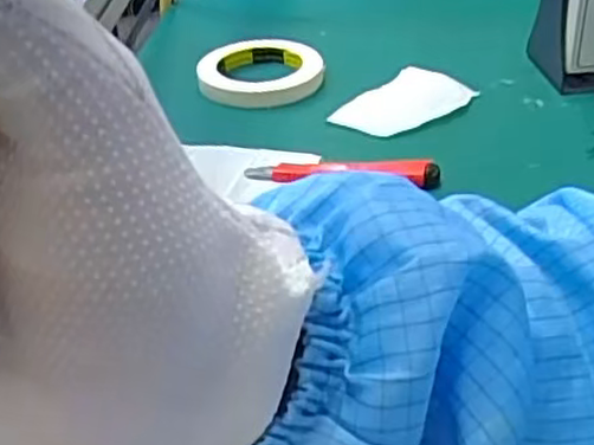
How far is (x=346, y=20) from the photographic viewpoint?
84.4 centimetres

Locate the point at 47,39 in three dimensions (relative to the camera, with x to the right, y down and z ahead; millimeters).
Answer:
(-36, -26, 116)

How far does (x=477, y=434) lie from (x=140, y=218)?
0.289 feet

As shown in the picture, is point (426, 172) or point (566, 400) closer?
point (566, 400)

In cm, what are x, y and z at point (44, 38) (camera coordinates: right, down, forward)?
(-3.6, -2.6, 11.6)

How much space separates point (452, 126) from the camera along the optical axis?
2.088 feet

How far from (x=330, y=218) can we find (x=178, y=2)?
2.524 feet

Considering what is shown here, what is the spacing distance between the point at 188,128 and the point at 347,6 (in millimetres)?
260

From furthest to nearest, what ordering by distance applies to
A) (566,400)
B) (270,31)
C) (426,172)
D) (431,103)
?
(270,31) → (431,103) → (426,172) → (566,400)

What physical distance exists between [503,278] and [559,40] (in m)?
0.551

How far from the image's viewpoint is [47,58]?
0.384 ft

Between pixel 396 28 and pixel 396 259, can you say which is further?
pixel 396 28

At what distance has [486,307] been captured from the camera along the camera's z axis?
180mm

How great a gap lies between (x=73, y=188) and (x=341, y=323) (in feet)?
0.231

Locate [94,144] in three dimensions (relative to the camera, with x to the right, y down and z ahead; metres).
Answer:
(-0.031, -0.012, 0.126)

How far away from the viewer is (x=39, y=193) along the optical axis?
127 mm

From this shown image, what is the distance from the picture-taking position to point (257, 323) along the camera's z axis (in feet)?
0.509

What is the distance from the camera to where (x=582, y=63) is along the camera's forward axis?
67.2cm

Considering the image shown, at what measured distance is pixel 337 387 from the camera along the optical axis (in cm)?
17.3

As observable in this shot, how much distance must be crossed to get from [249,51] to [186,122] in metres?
0.092

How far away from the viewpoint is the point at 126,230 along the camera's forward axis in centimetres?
13.2

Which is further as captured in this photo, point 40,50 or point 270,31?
point 270,31

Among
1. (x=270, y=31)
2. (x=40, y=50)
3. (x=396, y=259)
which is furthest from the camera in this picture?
(x=270, y=31)
